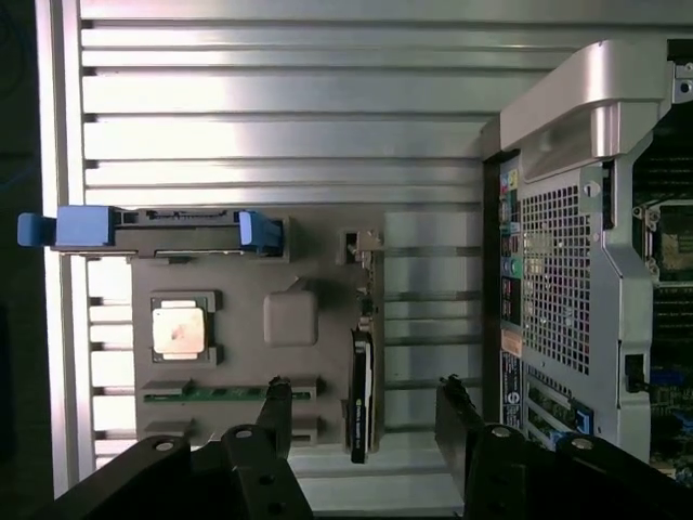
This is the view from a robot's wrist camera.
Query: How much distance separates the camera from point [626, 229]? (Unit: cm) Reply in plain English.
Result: 22.8 centimeters or so.
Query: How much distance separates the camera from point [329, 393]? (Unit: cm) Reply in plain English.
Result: 37.4 centimeters or so.
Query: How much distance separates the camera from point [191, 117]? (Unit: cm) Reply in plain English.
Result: 37.2 centimeters or so.
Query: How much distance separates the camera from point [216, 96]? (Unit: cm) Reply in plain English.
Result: 37.1 centimeters or so.
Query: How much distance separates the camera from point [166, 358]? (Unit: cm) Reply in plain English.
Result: 35.4 centimeters or so.
